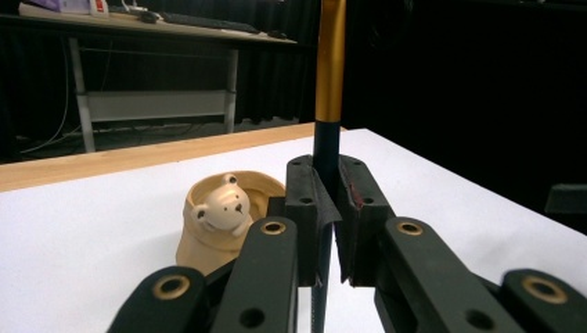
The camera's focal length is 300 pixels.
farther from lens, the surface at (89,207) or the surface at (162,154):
The surface at (162,154).
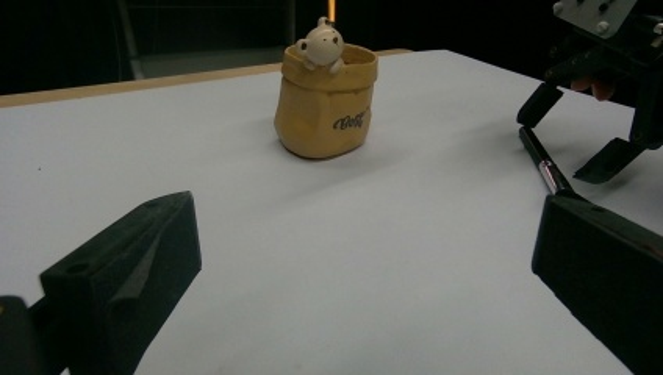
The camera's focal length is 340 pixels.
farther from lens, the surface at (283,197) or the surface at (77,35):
The surface at (77,35).
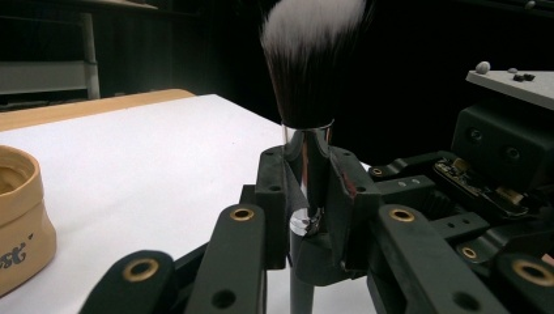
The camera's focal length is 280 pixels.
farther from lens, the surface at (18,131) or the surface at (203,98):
The surface at (203,98).
